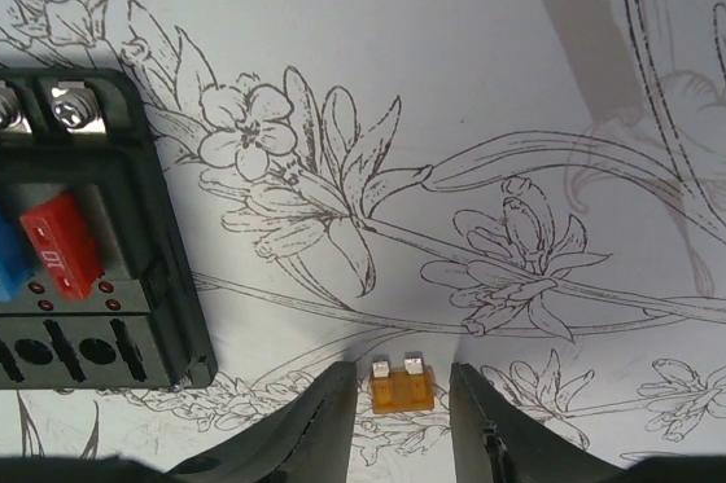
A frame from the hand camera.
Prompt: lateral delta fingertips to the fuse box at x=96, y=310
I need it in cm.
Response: Best guess: 6.4 cm left.

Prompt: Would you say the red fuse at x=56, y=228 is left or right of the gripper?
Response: Left, that's it.

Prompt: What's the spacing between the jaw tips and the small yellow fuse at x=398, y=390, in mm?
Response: Close to 7 mm.

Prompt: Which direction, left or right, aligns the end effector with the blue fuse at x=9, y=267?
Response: I'd say left.

